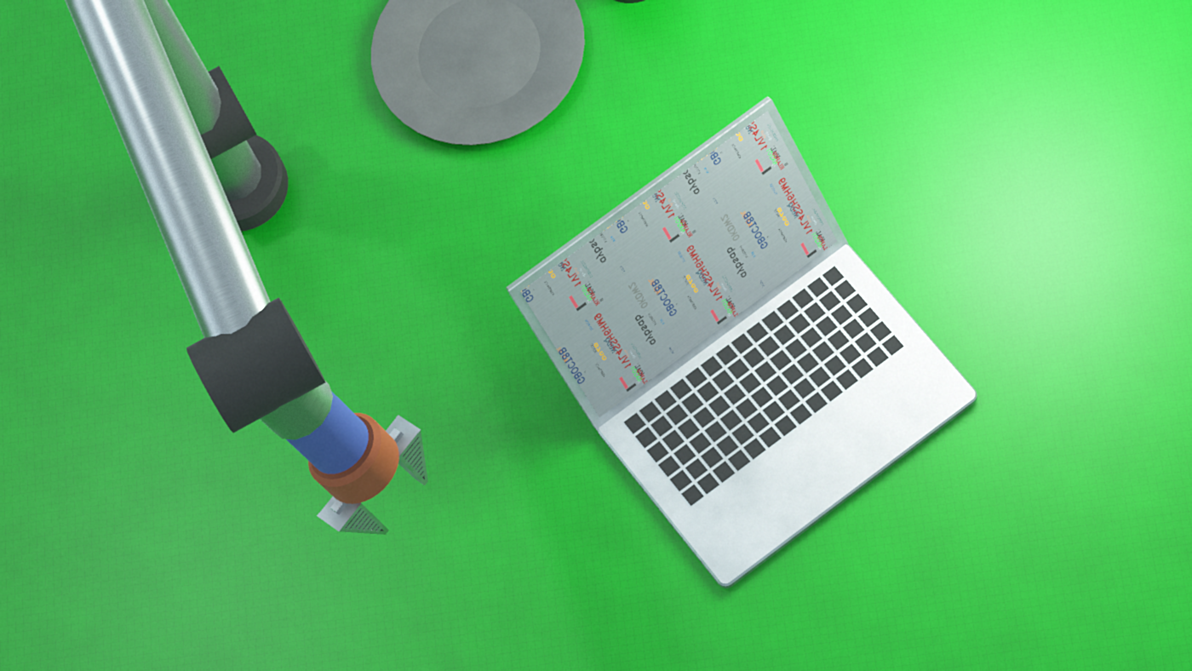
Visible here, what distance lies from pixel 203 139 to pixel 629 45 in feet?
1.542

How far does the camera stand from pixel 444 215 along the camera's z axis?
2.938 meters

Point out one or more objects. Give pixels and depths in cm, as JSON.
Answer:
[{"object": "laptop", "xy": [738, 347], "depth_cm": 282.8}]

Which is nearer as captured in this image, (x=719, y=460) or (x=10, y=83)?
(x=719, y=460)

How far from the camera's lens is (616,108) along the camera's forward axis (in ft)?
9.701

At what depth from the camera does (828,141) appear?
2911mm

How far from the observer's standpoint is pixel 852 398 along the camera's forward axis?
2.794 metres

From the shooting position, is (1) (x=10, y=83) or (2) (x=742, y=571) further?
(1) (x=10, y=83)

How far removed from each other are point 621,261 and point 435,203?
0.280m

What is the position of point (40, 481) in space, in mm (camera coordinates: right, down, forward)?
(-561, 147, 2890)

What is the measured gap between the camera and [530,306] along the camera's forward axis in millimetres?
2726

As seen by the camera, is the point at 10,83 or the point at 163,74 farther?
the point at 10,83

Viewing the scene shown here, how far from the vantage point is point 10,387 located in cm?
293.2

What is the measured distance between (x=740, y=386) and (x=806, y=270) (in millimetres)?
137

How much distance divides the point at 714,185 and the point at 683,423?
0.238 meters

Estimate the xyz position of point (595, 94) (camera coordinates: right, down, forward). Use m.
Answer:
(0.000, -0.250, 2.966)

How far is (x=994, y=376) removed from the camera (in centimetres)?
279.6

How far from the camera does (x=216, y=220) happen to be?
2.278m
